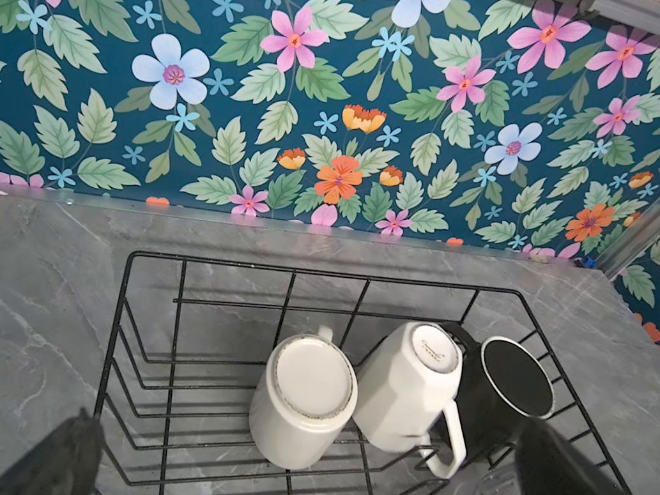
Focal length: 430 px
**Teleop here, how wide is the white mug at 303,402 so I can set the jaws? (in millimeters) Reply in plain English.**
In reality, the white mug at 303,402 is 78 mm wide.

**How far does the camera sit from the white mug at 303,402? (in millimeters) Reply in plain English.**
The camera is separated from the white mug at 303,402 by 352 mm.

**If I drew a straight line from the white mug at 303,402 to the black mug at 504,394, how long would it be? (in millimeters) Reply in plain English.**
The real-world distance between the white mug at 303,402 and the black mug at 504,394 is approximately 188 mm.

